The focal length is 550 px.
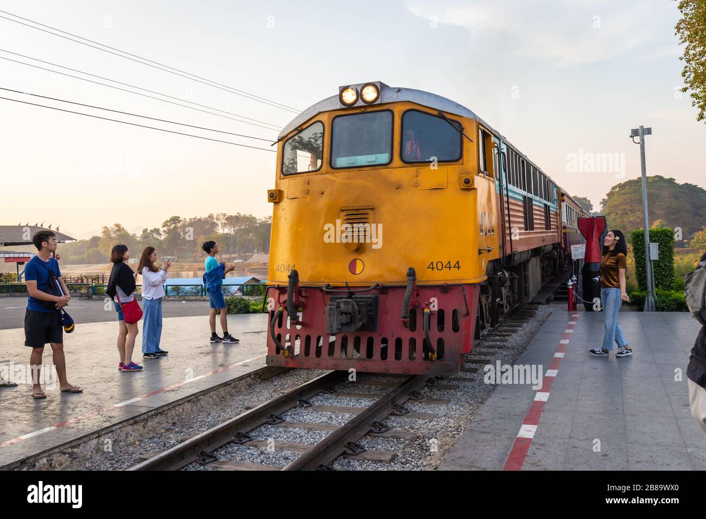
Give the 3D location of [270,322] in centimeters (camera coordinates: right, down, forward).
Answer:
(-108, 83, 729)

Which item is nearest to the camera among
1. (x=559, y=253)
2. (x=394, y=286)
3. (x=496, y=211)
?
(x=394, y=286)

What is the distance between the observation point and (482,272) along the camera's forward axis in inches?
275

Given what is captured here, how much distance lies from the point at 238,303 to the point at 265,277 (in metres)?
62.9

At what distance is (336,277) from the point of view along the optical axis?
7.00m

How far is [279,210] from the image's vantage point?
7578mm

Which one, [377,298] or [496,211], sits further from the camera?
[496,211]

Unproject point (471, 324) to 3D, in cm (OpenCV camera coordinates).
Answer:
(142, 78, 664)

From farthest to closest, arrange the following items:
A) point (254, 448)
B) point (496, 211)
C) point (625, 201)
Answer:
point (625, 201)
point (496, 211)
point (254, 448)

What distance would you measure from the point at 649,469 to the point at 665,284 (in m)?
13.0

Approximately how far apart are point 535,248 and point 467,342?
8602mm

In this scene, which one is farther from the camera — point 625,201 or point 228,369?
point 625,201

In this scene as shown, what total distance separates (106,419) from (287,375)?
3.03 m

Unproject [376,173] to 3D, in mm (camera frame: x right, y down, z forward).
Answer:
(299, -1082, 6992)

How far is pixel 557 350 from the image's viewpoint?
898cm

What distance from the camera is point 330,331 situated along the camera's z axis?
663cm

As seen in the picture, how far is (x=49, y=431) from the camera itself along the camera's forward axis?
5.51 meters

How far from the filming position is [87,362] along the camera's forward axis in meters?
9.19

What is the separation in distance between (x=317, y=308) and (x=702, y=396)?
4.63 meters

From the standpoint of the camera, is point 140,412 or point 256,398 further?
point 256,398

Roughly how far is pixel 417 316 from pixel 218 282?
15.9ft

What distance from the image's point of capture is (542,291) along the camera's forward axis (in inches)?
699
